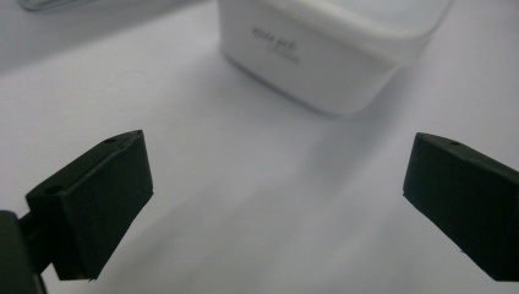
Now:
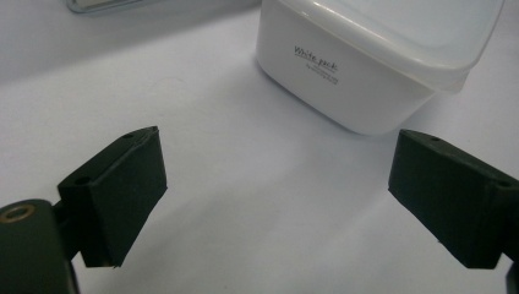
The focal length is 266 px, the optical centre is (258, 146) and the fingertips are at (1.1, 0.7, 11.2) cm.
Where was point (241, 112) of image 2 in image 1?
[208, 102]
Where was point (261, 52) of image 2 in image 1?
[223, 39]
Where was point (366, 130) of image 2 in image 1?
[338, 110]
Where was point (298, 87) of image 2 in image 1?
[263, 72]
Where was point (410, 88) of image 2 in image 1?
[374, 60]
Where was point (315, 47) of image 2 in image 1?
[270, 26]
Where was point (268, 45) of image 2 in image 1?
[227, 31]
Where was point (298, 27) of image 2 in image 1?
[250, 6]
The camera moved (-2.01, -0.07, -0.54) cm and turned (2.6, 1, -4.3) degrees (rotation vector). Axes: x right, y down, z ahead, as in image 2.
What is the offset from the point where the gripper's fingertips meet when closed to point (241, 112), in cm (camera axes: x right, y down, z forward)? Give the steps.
Same point in image 1: (208, 102)
Lens distortion: small
Corrected for the turn = (208, 102) rotated by (-2.6, -1, 4.3) degrees = (207, 110)
Disparity in x = 207 - 241 = -34 px
Pixels from centre = 207 - 258 = -51 px
Depth = (focal length * move right - pixels from centre * move ahead) / disparity = (266 * (-2.01) - (-51) * (-0.54)) / (-34) = (-534.66 - 27.54) / (-34) = -562.2 / (-34) = 16.5 cm
Right of the camera = (x - centre x) * depth / focal length = (241 - 258) * 16.5 / 266 = -1.1 cm
Down from the camera = (y - centre y) * depth / focal length = (112 - 146) * 16.5 / 266 = -2.1 cm
Offset = (right, down, depth) - fingertips = (-1.1, -2.1, 16.5) - (1.1, 0.7, 11.2) = (-2.2, -2.8, 5.3) cm
Between the fingers? no
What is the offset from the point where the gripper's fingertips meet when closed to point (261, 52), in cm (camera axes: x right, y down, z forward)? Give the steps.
Same point in image 1: (223, 39)
Lens distortion: small
Corrected for the turn = (223, 39) rotated by (-2.6, -1, 4.3) degrees = (226, 50)
Disparity in x = 226 - 261 = -35 px
Pixels from centre = 226 - 258 = -32 px
Depth = (focal length * move right - pixels from centre * move ahead) / disparity = (266 * (-2.01) - (-32) * (-0.54)) / (-35) = (-534.66 - 17.28) / (-35) = -551.94 / (-35) = 15.8 cm
Right of the camera = (x - centre x) * depth / focal length = (261 - 258) * 15.8 / 266 = 0.2 cm
Down from the camera = (y - centre y) * depth / focal length = (52 - 146) * 15.8 / 266 = -5.6 cm
Offset = (right, down, depth) - fingertips = (0.2, -5.6, 15.8) - (1.1, 0.7, 11.2) = (-0.9, -6.3, 4.6) cm
Between the fingers? no
